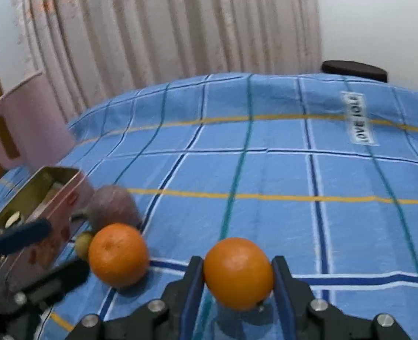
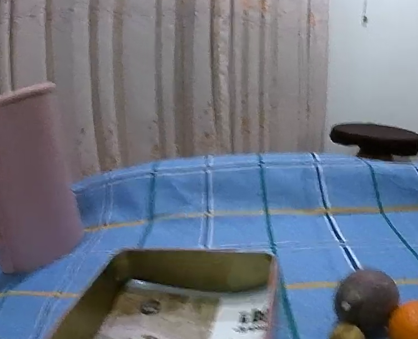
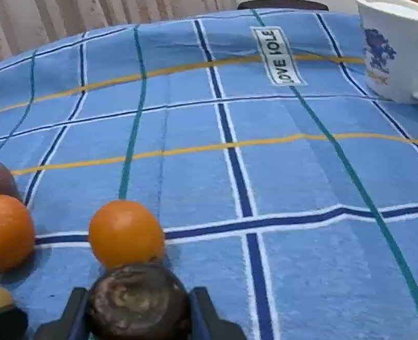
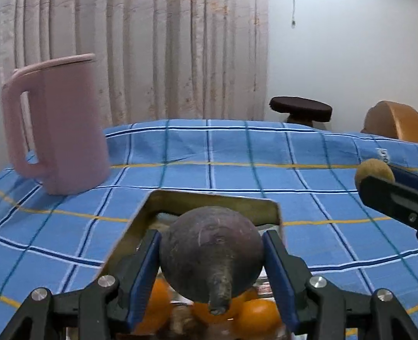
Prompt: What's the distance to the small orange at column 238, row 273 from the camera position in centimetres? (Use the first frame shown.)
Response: 9.6cm

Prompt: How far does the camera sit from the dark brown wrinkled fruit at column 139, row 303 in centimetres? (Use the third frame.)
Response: 9.9cm

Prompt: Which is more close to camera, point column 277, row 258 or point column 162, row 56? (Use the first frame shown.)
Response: point column 277, row 258

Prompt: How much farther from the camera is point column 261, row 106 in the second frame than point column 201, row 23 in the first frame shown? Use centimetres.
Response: 77.5cm

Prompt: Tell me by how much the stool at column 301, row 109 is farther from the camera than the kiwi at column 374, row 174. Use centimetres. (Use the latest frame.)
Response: 185.2cm

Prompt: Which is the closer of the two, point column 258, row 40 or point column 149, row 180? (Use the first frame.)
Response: point column 149, row 180

